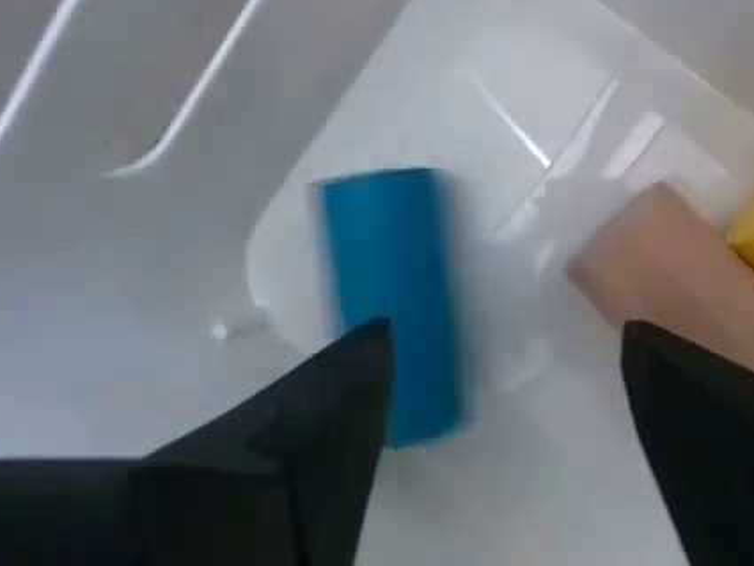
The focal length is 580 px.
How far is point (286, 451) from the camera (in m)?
0.060
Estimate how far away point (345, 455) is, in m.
0.074
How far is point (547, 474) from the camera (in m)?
0.155
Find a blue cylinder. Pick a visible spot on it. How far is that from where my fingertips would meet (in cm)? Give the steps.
Where the fingertips would meet: at (512, 352), depth ≈ 11.0 cm
Blue cylinder: at (385, 219), depth ≈ 12.5 cm
Forward = object depth − fingertip depth = 12.5 − 11.0 = 1.5 cm
Right of the fingertips ≈ -2.6 cm
Down from the fingertips ≈ -2.6 cm
Distance = √(forward² + right² + down²) = √(1.5² + (-2.6)² + (-2.6)²) = 4.0 cm
